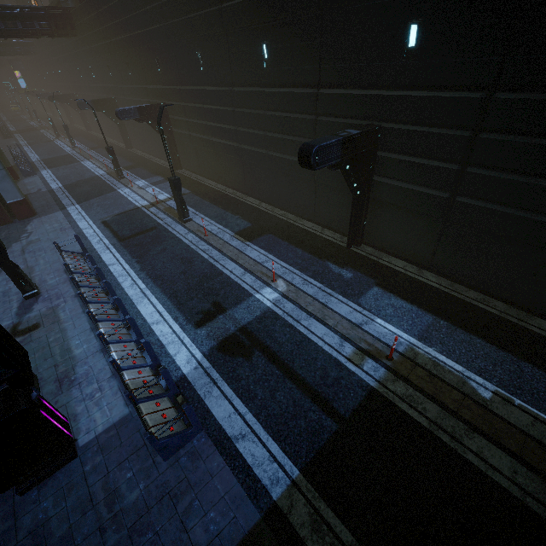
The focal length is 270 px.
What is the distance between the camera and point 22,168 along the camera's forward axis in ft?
79.5

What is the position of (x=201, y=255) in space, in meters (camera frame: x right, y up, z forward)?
(-3.32, 0.82, 12.73)

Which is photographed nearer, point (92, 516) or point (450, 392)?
point (92, 516)

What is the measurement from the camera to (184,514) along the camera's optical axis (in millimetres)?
5414

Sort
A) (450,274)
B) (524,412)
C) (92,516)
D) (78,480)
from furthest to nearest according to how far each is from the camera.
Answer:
1. (450,274)
2. (524,412)
3. (78,480)
4. (92,516)

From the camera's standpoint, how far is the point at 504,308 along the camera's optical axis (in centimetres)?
909

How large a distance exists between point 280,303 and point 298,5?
35.6 ft

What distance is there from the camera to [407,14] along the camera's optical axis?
789 cm

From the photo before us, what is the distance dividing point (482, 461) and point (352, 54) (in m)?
12.3

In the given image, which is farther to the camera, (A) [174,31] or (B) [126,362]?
(A) [174,31]

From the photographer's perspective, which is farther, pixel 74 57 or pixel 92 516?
pixel 74 57

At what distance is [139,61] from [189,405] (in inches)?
1030

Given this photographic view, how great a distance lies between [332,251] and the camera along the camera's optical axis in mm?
12352

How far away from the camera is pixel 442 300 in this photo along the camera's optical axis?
9.53m

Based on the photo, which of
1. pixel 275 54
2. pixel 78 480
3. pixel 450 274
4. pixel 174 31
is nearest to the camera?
pixel 78 480

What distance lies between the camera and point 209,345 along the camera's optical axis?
861cm

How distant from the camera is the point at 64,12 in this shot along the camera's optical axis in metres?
28.1

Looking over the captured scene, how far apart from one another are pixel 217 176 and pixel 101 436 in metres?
17.5

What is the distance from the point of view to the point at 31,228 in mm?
16156

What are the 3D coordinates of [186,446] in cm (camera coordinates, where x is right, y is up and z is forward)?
(-202, -405, 637)

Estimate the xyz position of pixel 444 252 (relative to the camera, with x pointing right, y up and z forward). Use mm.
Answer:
(6373, 779, 10172)

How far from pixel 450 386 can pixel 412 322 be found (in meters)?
2.21

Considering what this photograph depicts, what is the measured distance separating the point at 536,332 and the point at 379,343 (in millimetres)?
4769
